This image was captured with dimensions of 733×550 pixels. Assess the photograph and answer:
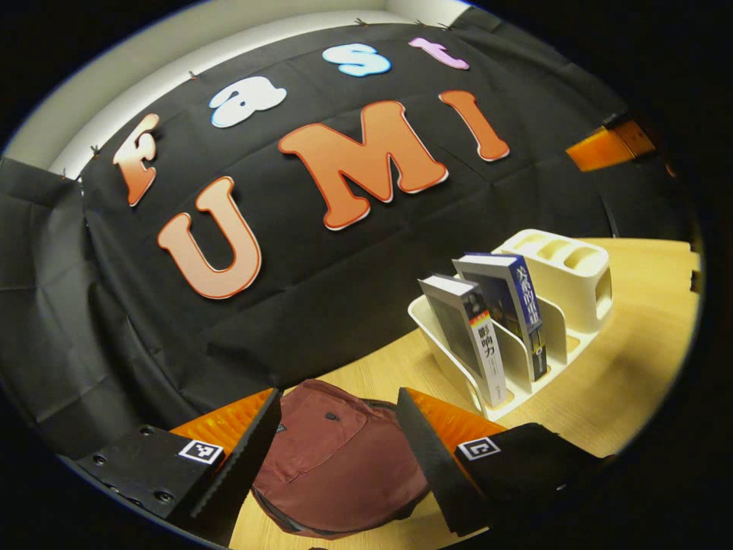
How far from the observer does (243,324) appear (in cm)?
63.0

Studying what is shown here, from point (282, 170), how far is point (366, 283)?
0.396 m

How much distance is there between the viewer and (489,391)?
30.7 centimetres

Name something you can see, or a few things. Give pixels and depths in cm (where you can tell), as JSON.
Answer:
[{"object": "schoolbag", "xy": [339, 458], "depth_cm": 28.2}, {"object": "black cloth wall", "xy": [273, 305], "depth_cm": 62.0}, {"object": "white bookshelf", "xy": [571, 267]}, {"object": "wooden table", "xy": [617, 382]}, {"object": "blue book", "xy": [514, 305], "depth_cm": 30.3}]

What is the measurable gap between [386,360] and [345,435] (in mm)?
336

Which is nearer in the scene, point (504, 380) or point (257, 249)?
point (504, 380)

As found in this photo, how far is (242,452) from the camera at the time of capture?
6.2 cm

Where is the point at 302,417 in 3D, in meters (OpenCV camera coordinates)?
(-0.116, 0.321, 0.395)

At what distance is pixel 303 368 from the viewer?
70.0 centimetres

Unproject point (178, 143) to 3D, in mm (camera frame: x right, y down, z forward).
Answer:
(-531, -451, 457)

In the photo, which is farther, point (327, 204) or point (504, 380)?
point (327, 204)

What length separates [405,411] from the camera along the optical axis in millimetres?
122

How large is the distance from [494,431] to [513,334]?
0.305 meters

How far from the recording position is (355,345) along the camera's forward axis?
2.311 feet

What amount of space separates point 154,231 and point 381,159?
69.5cm

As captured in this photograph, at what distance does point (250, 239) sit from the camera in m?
0.556

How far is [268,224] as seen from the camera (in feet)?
1.828
